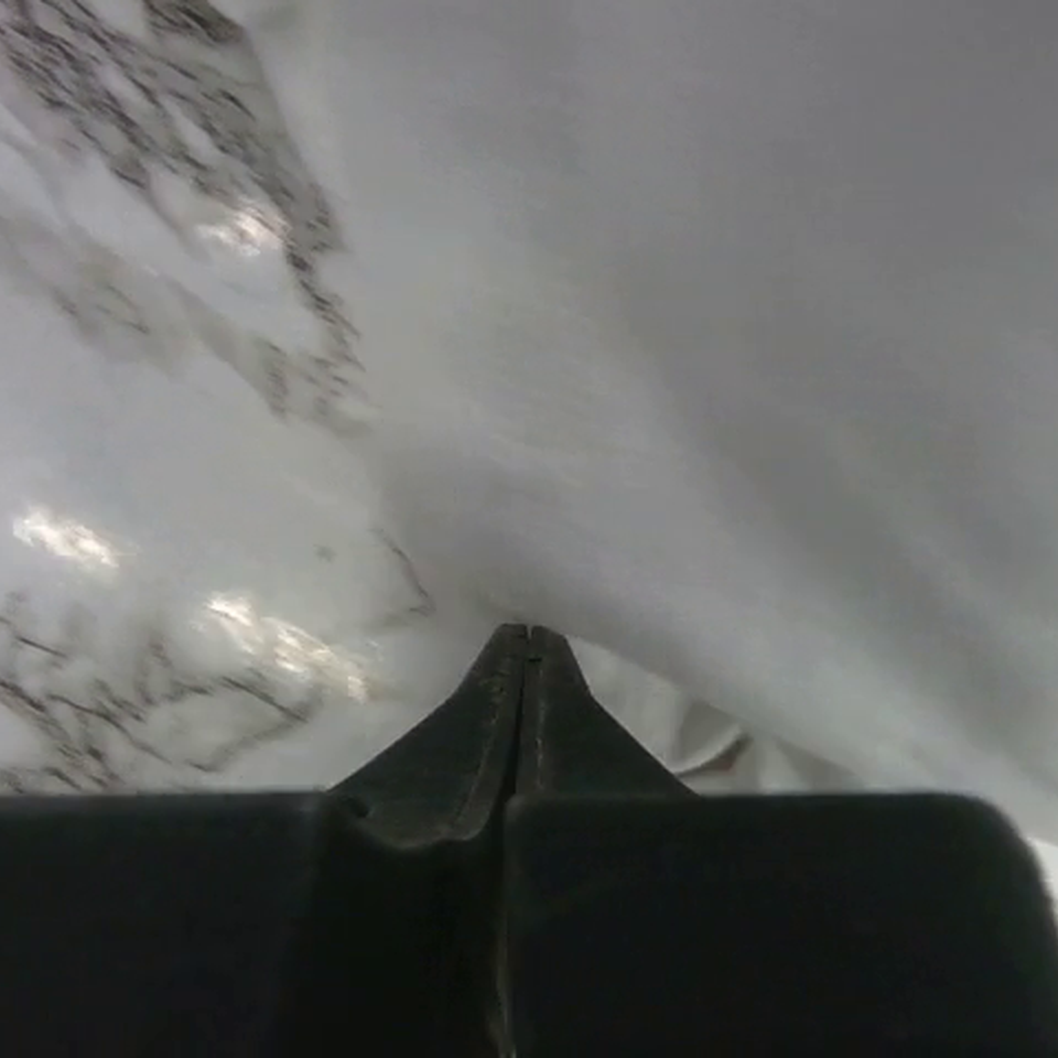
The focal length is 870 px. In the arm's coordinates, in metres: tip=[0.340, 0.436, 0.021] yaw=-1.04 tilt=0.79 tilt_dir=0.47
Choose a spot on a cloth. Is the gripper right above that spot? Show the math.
Cloth: at (847, 331)
Going straight down, the gripper lands at: (529, 642)
Offset right in the image ≈ 0.056 m
Offset up in the image ≈ 0.054 m
Image right, in the arm's axes = (cos(yaw), sin(yaw)) = (cos(-1.04), sin(-1.04)) = (0.506, -0.862)
Image up, in the arm's axes = (-sin(yaw), cos(yaw)) = (0.862, 0.506)
Move = offset right × image right + offset up × image up = 0.056 × (0.506, -0.862) + 0.054 × (0.862, 0.506) = (0.075, -0.021) m
Target = tip + move = (0.340, 0.436) + (0.075, -0.021) = (0.415, 0.415) m
Length of the move = √(0.075² + (-0.021)²) = 0.078 m
Lined up (within 0.02 m)? 0.078 ≥ 0.02, so no
